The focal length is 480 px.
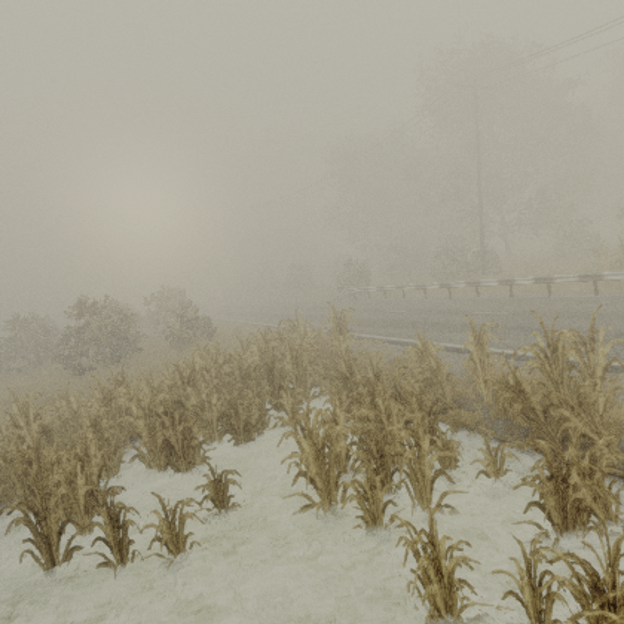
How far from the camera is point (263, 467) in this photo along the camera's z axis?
32.5 feet

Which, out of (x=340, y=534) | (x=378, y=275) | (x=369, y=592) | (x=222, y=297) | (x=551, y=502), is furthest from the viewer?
(x=222, y=297)

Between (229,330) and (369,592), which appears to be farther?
(229,330)

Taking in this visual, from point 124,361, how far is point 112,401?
12602 millimetres

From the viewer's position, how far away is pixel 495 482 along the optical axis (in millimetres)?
6790

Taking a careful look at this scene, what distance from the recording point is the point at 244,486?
30.2 feet

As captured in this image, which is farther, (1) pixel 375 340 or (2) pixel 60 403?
(1) pixel 375 340

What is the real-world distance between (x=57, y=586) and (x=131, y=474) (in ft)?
11.4

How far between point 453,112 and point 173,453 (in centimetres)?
3377

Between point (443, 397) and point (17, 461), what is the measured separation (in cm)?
850

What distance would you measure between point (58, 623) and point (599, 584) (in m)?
6.50

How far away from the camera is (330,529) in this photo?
716 centimetres

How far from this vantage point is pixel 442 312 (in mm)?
19592

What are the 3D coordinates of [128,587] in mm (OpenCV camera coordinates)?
(-2626, 3949, 6660)

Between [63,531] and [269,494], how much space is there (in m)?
3.43

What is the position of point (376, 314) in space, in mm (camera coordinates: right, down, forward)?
(3108, 163, 22970)

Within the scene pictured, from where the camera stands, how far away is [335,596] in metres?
5.93

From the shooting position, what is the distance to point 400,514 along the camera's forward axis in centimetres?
747

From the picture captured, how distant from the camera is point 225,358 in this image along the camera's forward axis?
13.0 m

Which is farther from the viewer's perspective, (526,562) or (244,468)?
(244,468)

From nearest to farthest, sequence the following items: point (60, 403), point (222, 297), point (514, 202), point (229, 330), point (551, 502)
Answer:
point (551, 502) < point (60, 403) < point (229, 330) < point (514, 202) < point (222, 297)
